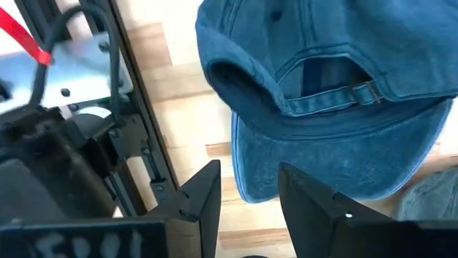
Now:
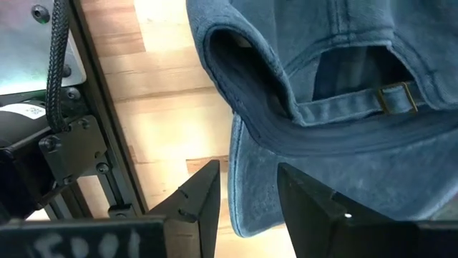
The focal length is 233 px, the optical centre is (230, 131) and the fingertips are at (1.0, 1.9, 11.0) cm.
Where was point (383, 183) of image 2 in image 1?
[363, 161]
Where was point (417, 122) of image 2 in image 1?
[387, 111]
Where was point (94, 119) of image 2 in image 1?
[139, 116]
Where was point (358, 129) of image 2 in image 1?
[341, 118]
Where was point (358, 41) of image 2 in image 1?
[324, 54]
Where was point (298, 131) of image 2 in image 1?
[289, 121]
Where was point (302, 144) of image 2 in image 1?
[293, 131]
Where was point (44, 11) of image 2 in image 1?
[107, 46]
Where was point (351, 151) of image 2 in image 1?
[336, 136]
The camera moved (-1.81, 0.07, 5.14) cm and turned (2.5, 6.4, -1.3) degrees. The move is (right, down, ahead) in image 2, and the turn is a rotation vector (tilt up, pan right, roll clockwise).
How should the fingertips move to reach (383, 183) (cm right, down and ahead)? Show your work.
Match in image 1: (363, 161)
Lens distortion: small
Without the rotation = (363, 161) rotated by (-2.5, -6.4, 1.3) degrees = (330, 172)
Parallax in x = 330 − 383 = -53 px
Pixels from centre = 330 − 230 = 100 px
Depth = (focal length × move right − pixels from centre × move ahead) ÷ parallax = (233 × (-1.81) − 100 × 5.14) ÷ (-53) = (-421.73 − 514) ÷ (-53) = -935.73 ÷ (-53) = 17.7 cm
Right of the camera = (x − centre x) × depth ÷ focal length = (383 − 230) × 17.7 ÷ 233 = 11.6 cm
Down from the camera = (y − centre y) × depth ÷ focal length = (183 − 131) × 17.7 ÷ 233 = 4.0 cm
Offset = (right, down, depth) − fingertips = (11.6, 4.0, 17.7) − (1.0, 1.9, 11.0) = (10.6, 2.1, 6.7) cm
Would the fingertips close on that exact spot? no
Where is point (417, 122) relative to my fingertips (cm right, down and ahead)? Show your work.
Match in image 1: (387, 111)
Lens distortion: small
Without the rotation = (387, 111) rotated by (-2.5, -6.4, 1.3) degrees = (352, 125)
Parallax in x = 352 − 417 = -65 px
Pixels from centre = 352 − 230 = 122 px
Depth = (focal length × move right − pixels from centre × move ahead) ÷ parallax = (233 × (-1.81) − 122 × 5.14) ÷ (-65) = (-421.73 − 627.08) ÷ (-65) = -1048.81 ÷ (-65) = 16.1 cm
Right of the camera ≈ 13.1 cm
Down from the camera ≈ -0.6 cm
Offset = (right, down, depth) − fingertips = (13.1, -0.6, 16.1) − (1.0, 1.9, 11.0) = (12.1, -2.5, 5.1) cm
Would the fingertips close on that exact spot? no
